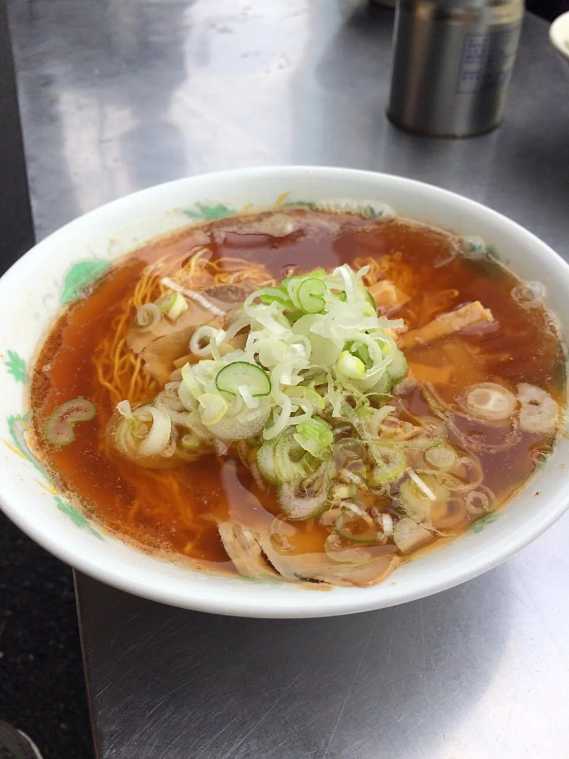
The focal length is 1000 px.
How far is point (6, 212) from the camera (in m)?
0.469
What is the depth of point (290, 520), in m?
0.338
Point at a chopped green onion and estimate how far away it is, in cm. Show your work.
Location: (243, 379)
Endpoints: (216, 375), (270, 382)
Apparent size = √((270 - 216)² + (382 - 375)²) = 54 px
Real size ≈ 1.9 cm
Depth = focal length · real size / apparent size = 1000 · 1.9 / 54 = 35.2 cm
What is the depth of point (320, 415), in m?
0.350
